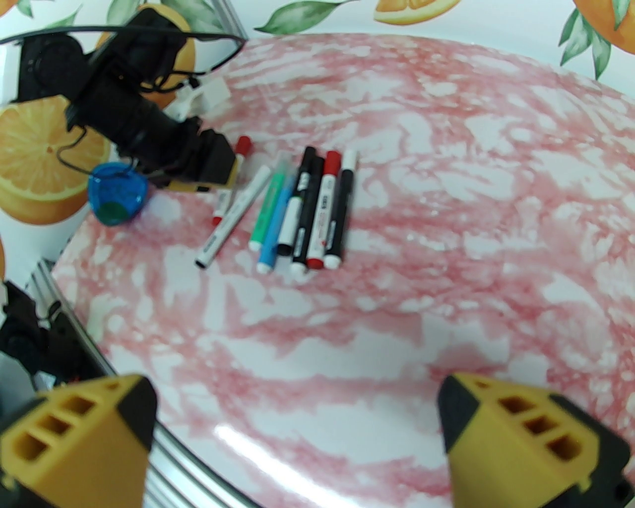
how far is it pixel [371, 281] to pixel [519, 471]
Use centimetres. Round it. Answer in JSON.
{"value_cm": 25}
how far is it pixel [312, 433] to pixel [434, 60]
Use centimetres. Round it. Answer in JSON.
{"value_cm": 53}
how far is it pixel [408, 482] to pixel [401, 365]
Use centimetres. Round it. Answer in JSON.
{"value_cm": 10}
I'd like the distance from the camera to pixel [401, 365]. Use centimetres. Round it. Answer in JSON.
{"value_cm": 24}
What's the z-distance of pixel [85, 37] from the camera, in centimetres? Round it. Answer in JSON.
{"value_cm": 45}
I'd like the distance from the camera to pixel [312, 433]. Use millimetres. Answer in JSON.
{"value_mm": 236}
